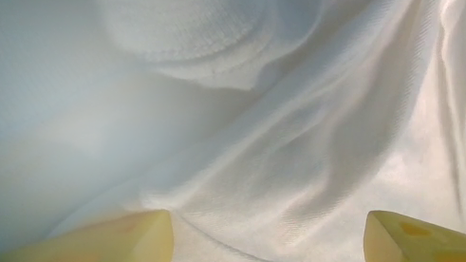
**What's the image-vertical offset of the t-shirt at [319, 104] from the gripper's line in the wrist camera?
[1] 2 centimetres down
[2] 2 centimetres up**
[2]

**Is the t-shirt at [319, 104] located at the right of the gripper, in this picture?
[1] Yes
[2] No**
[1]

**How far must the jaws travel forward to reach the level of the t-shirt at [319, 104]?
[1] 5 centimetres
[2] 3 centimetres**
[2]

